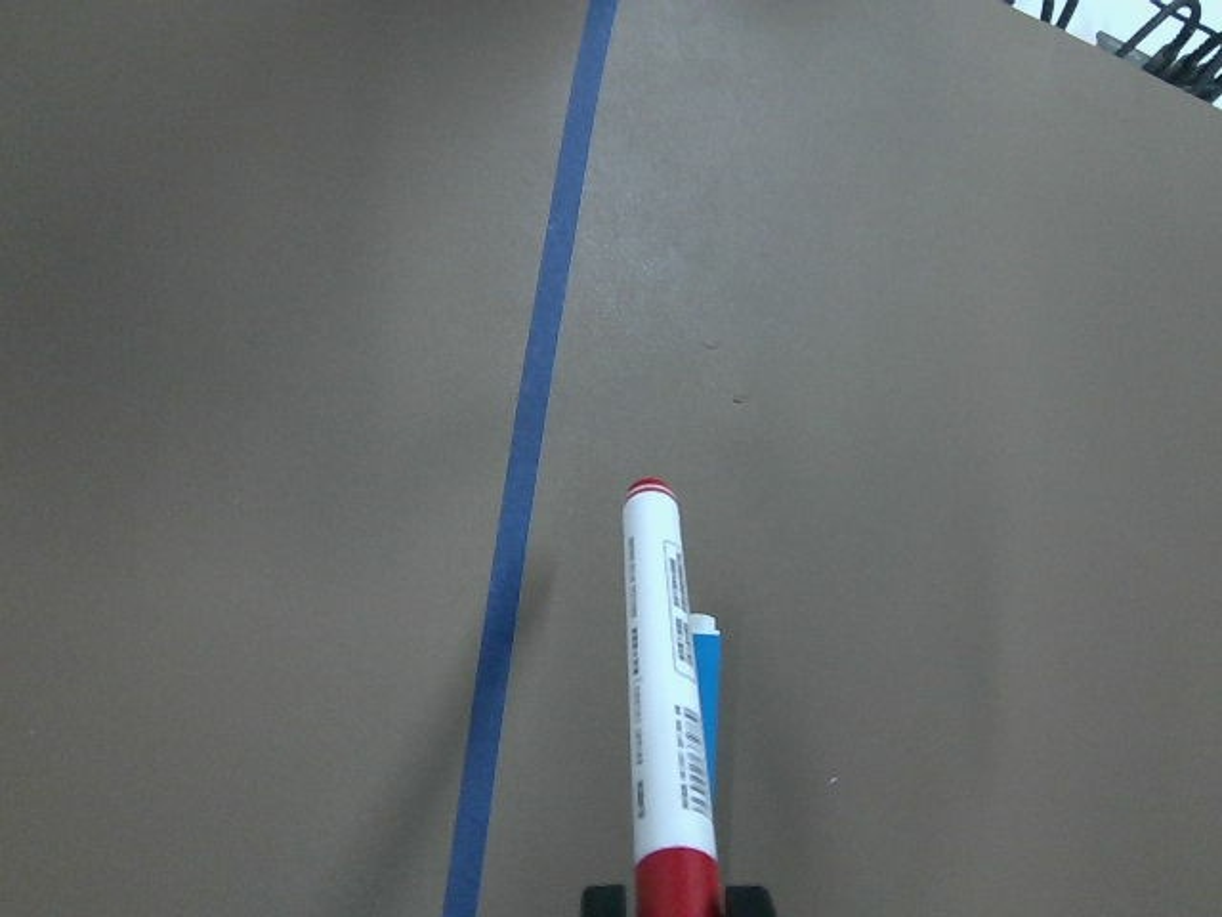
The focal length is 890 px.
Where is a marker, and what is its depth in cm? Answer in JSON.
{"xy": [673, 793], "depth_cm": 16.2}
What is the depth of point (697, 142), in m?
0.325
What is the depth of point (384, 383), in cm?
27.2
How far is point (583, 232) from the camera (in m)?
0.303
